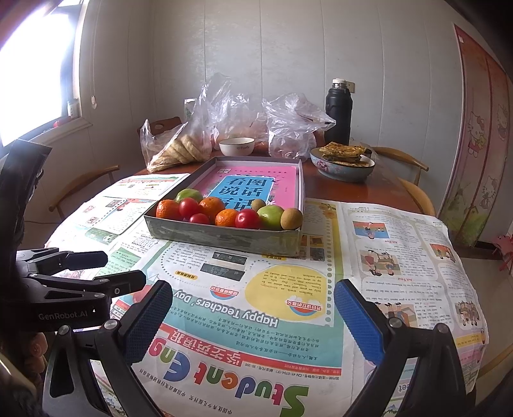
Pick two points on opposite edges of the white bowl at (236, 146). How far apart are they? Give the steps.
Actual span ≈ 10.6 cm
Edges: (219, 147), (254, 146)
Span in the image = sqrt((254 - 219)^2 + (147 - 146)^2) = 35 px
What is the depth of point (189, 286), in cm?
20.5
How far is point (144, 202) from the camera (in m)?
0.382
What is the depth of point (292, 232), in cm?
21.9
